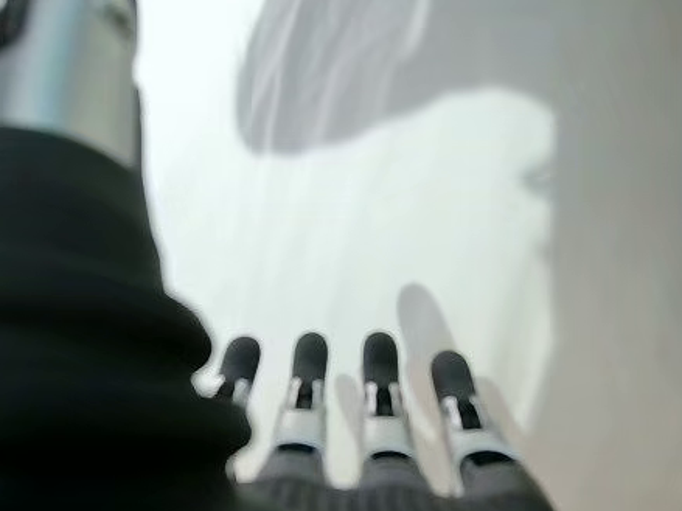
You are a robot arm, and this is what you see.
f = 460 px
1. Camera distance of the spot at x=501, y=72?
182 millimetres
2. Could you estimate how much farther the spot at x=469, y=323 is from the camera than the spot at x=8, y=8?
116 millimetres
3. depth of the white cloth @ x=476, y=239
183 millimetres
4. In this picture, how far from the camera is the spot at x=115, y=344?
58 millimetres
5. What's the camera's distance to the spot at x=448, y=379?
130 millimetres
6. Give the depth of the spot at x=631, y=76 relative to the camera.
168 millimetres
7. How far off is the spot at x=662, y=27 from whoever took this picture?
167 millimetres
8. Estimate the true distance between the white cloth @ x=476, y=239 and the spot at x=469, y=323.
33 millimetres
